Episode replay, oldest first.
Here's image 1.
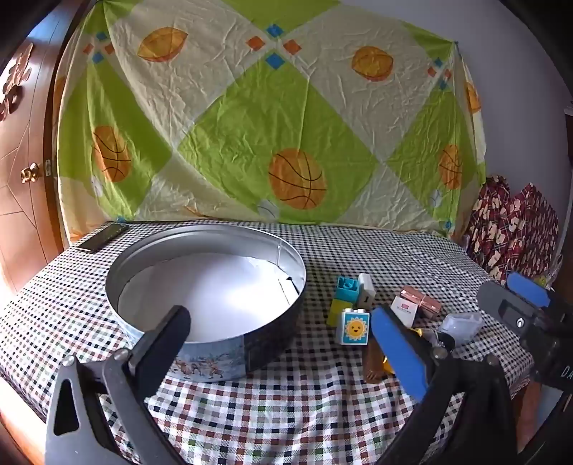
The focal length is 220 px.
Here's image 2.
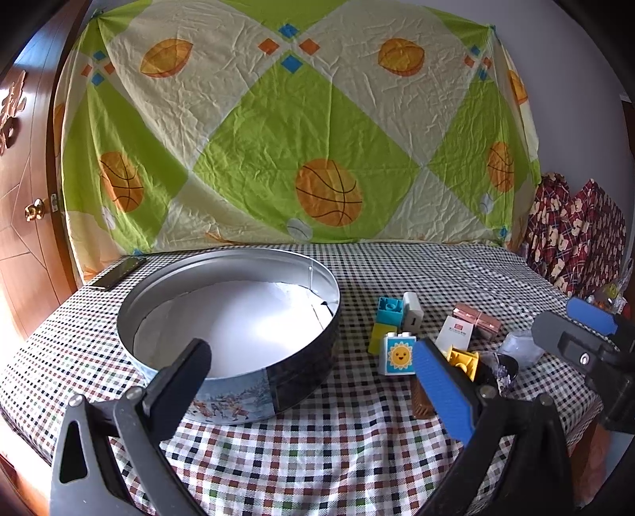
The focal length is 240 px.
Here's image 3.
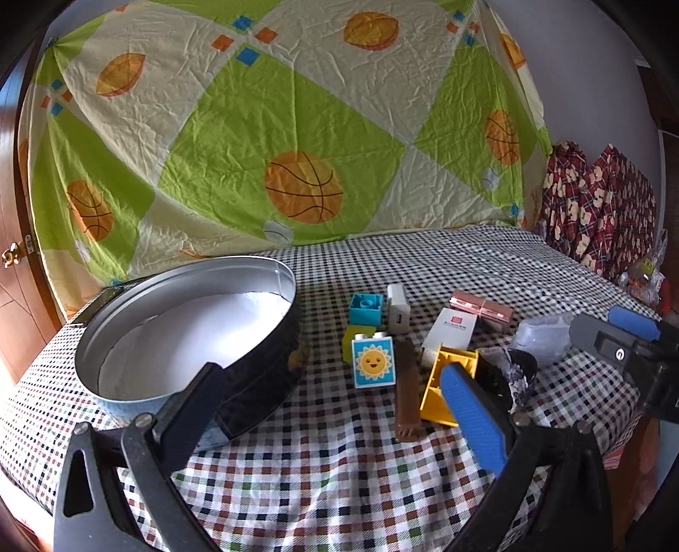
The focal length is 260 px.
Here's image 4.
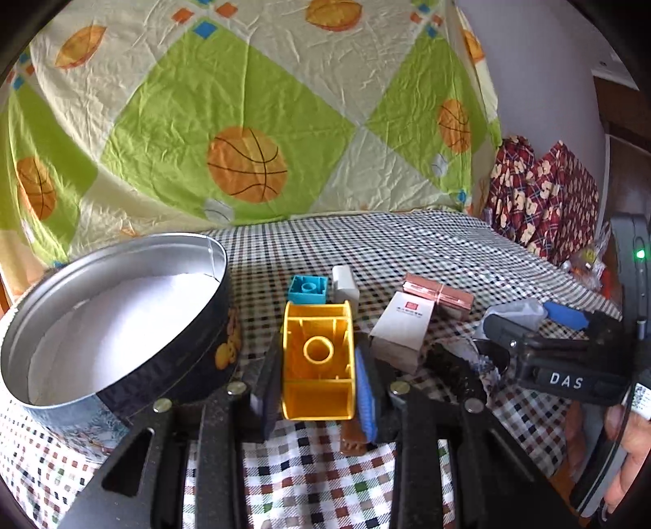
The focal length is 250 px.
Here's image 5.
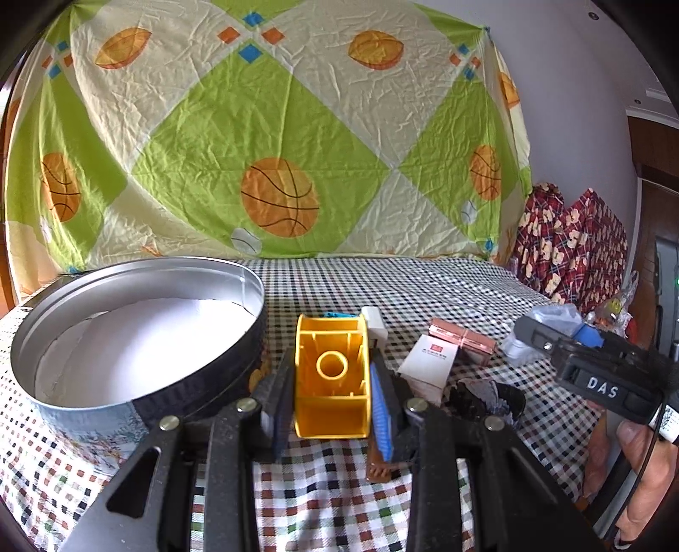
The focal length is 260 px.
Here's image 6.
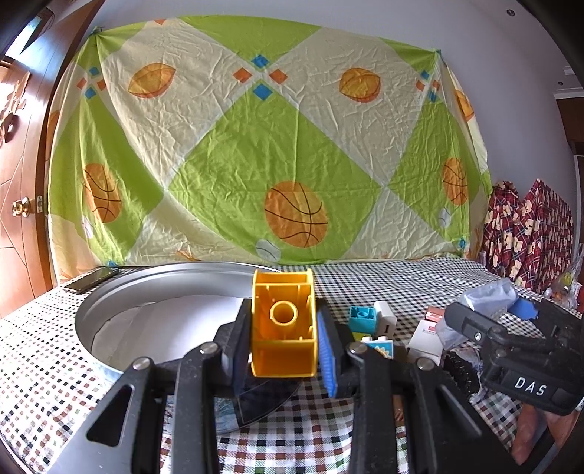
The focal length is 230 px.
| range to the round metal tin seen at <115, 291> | 0.235 meters. |
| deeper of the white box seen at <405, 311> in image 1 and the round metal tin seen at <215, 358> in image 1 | The white box. |
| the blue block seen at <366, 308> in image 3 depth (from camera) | 0.258 meters. |
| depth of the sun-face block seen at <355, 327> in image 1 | 0.225 meters. |
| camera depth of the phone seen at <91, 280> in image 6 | 0.364 meters. |
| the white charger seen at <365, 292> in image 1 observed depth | 0.297 meters. |
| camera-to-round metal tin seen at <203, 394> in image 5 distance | 0.122 meters. |
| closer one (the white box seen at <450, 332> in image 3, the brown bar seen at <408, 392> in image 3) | The brown bar. |
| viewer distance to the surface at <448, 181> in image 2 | 0.540 meters. |
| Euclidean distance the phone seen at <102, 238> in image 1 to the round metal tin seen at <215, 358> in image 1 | 0.475 meters. |
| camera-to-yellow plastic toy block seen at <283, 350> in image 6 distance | 0.101 meters. |
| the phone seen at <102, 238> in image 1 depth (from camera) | 0.414 meters. |
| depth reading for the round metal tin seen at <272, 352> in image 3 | 0.184 meters. |
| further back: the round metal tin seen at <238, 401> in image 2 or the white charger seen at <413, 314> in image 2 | The white charger. |
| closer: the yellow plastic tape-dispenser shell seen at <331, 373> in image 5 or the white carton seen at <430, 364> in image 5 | The yellow plastic tape-dispenser shell. |
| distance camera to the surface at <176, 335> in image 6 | 0.234 meters. |
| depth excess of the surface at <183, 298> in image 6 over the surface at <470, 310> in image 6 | 0.223 meters. |
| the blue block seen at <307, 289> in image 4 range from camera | 0.224 meters. |
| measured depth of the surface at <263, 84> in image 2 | 0.400 meters. |
